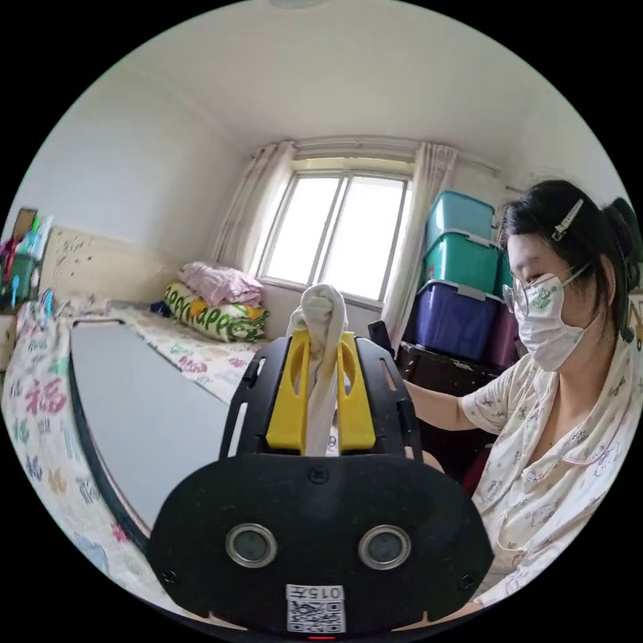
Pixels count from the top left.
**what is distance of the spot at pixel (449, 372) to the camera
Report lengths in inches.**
about 38.6 in

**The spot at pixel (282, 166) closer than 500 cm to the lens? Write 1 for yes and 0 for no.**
1

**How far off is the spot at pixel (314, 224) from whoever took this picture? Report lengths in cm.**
about 235.2 cm

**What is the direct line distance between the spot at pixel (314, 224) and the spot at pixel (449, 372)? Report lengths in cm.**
about 234.4 cm

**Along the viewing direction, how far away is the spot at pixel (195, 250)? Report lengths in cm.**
about 225.5 cm

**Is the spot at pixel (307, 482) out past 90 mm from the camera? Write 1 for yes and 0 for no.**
0

